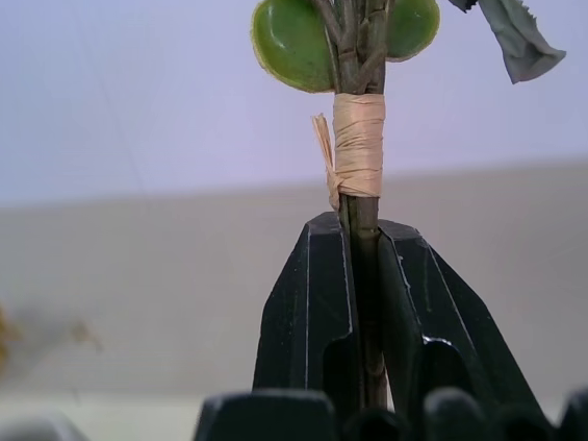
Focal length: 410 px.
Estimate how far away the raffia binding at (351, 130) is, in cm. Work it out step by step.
Actual size ≈ 2.3 cm
Edges: (344, 93), (366, 196)
Apparent size = sqrt((366 - 344)^2 + (196 - 93)^2) = 105 px
Depth = focal length * actual size / apparent size = 410 * 2.3 / 105 = 9.0 cm
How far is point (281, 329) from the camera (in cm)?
6.3
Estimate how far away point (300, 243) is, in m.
0.083
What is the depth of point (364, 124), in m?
0.090
